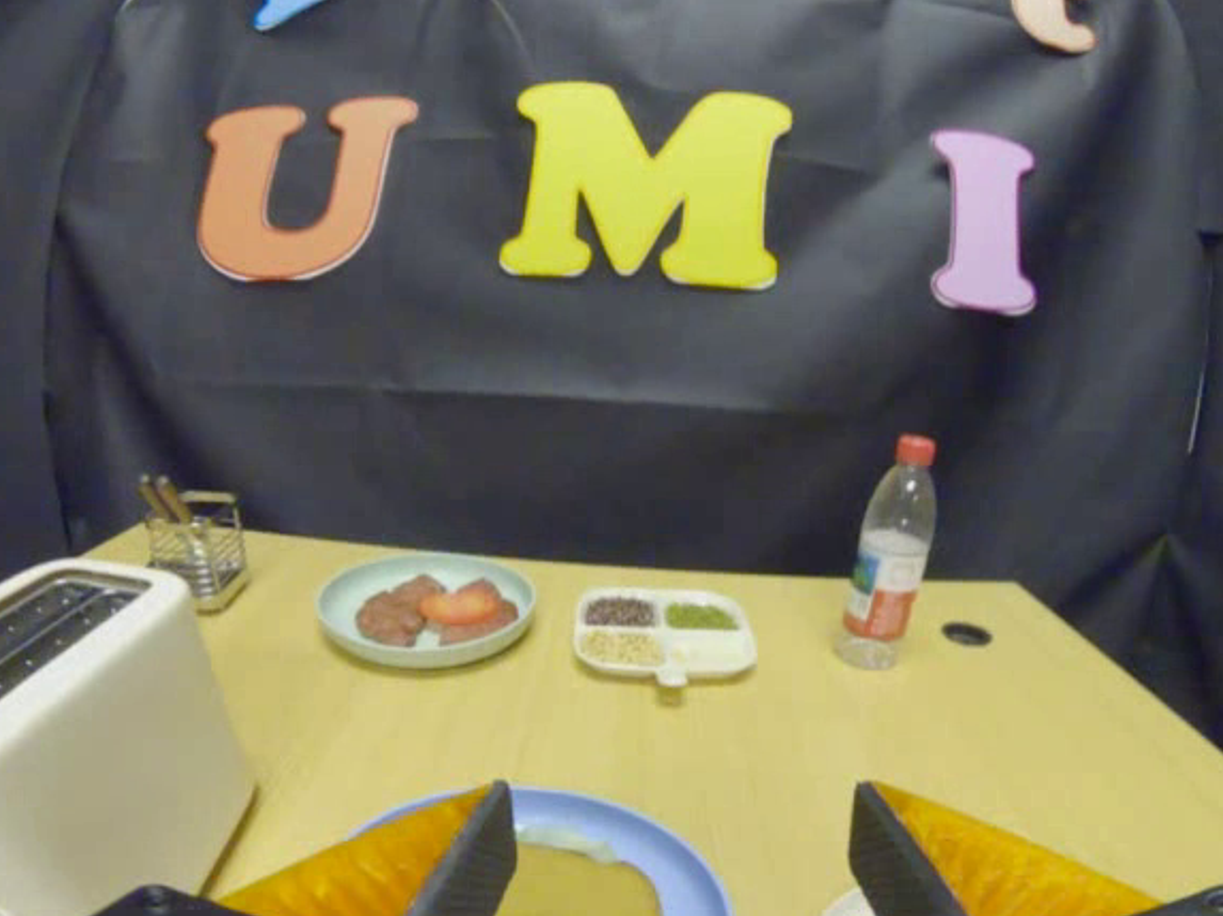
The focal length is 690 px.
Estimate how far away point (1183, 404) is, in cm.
88.9
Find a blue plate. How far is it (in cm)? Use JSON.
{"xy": [690, 912], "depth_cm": 28.7}
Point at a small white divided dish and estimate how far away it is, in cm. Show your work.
Location: (735, 643)
Edges: (573, 635), (754, 642)
Span in the image = √((754 − 573)² + (642 − 635)²) = 181 px
Actual span ≈ 16.3 cm
Distance from the camera = focal length × actual span / span in the image = 690 × 16.3 / 181 = 62.1 cm
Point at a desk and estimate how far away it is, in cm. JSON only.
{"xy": [797, 739], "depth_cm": 48.7}
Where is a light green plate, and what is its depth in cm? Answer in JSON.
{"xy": [346, 609], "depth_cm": 57.9}
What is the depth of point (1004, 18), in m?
0.75
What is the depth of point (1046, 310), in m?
0.90
